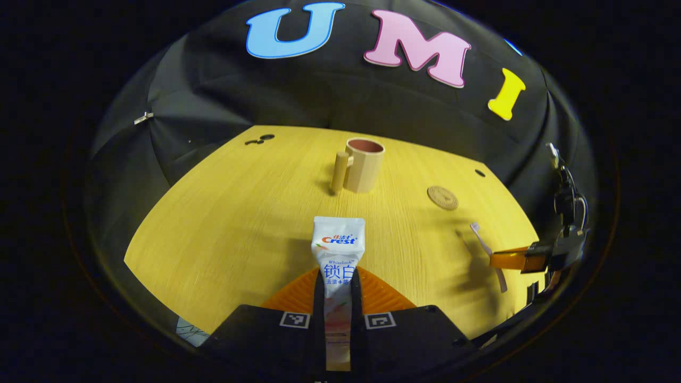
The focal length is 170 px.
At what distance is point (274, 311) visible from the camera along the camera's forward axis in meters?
0.06

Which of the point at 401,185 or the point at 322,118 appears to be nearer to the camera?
the point at 401,185

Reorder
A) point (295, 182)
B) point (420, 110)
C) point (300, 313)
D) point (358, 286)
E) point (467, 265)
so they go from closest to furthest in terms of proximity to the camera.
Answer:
point (300, 313) < point (358, 286) < point (467, 265) < point (295, 182) < point (420, 110)

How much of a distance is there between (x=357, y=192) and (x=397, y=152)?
0.29m

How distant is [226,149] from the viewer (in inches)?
17.71

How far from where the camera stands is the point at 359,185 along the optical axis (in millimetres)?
342

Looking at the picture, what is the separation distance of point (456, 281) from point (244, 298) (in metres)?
0.33

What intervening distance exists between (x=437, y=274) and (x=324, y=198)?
0.859 ft

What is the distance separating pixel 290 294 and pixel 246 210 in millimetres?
240

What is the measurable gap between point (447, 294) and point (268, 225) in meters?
0.33

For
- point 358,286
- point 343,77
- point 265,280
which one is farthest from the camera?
point 343,77

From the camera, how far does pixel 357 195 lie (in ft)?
1.14

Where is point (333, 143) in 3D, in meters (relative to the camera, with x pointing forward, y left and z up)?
(0.535, 0.020, 0.195)

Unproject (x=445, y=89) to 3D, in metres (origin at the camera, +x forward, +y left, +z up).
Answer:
(0.384, -0.358, 0.412)

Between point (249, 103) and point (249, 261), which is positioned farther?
point (249, 103)

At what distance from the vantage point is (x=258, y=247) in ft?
0.75

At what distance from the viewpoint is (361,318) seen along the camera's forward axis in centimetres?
6.5

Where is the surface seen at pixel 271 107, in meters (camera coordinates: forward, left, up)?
(0.532, 0.262, 0.384)

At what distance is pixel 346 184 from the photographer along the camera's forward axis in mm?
350

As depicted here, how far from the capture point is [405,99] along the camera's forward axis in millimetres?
461

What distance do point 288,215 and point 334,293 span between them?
20.6 centimetres

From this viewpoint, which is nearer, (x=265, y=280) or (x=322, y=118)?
(x=265, y=280)

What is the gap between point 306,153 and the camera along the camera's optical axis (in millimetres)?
464
